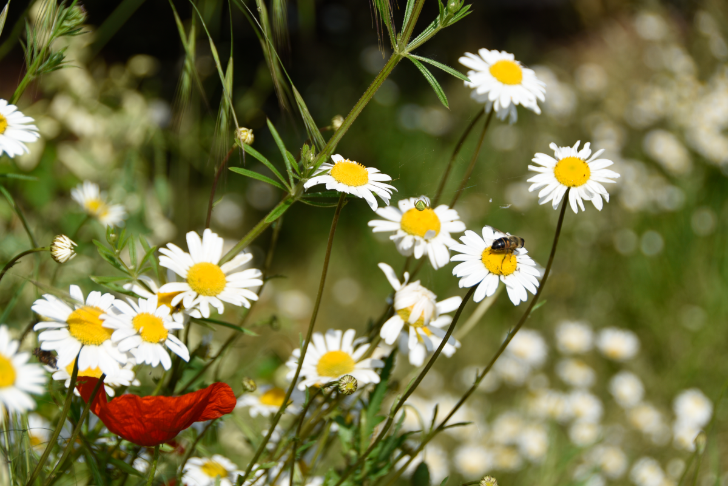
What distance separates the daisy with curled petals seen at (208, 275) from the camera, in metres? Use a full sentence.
The distance between the lens and the daisy with curled petals seen at (208, 275) is 0.285 metres.
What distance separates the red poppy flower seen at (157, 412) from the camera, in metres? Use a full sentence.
The distance between the lens and the red poppy flower seen at (157, 412) is 0.256 metres.
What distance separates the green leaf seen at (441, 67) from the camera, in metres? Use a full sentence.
The distance between the lens and the green leaf seen at (441, 67) is 0.283 metres.
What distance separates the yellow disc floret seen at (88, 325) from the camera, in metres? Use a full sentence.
The distance between the lens and the yellow disc floret seen at (88, 325) is 0.263 metres.
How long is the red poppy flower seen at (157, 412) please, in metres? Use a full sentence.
Lengthwise, the red poppy flower seen at (157, 412) comes in at around 0.044 metres.
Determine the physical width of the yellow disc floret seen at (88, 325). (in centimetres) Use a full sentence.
The yellow disc floret seen at (88, 325) measures 1.4 centimetres across.
